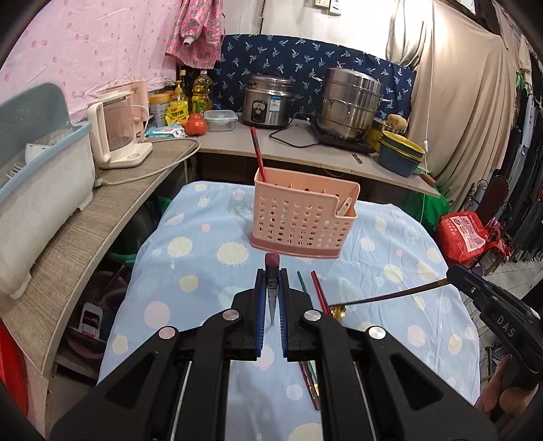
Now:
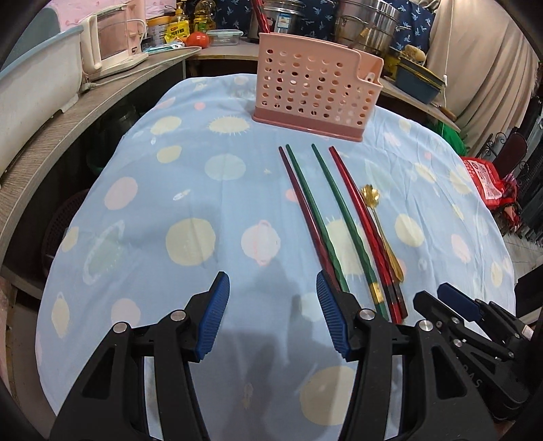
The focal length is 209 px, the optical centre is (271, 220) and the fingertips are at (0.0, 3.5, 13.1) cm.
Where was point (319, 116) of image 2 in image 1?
[304, 245]
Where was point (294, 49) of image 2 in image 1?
[283, 197]
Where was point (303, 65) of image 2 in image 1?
[290, 209]
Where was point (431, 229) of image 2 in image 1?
[390, 327]
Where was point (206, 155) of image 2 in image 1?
[218, 287]
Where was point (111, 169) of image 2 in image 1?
[142, 287]
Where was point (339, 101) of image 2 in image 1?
[319, 233]
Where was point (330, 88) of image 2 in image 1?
[312, 225]
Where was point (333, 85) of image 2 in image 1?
[314, 223]
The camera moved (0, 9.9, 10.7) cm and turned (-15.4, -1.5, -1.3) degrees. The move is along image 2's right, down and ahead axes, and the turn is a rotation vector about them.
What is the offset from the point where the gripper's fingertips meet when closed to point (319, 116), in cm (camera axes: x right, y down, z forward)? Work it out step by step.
Same point in image 1: (304, 245)
Lens distortion: too large to triangulate
Estimated depth: about 28.4 cm
Right of the camera: about 7.3 cm
Down from the camera: about -15.7 cm
Offset = (right, down, depth) - fingertips = (7.3, -15.7, 28.4) - (0.0, 3.5, 13.1) = (7.3, -19.2, 15.3) cm
Between the fingers? no
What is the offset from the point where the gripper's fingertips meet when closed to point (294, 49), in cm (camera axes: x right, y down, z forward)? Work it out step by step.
Same point in image 1: (283, 197)
Lens distortion: too large to triangulate
Estimated depth: about 20.4 cm
Right of the camera: about 2.9 cm
Down from the camera: about -22.3 cm
Offset = (right, down, depth) - fingertips = (2.9, -22.3, 20.4) - (0.0, 3.5, 13.1) = (2.9, -25.8, 7.3) cm
Between the fingers? no
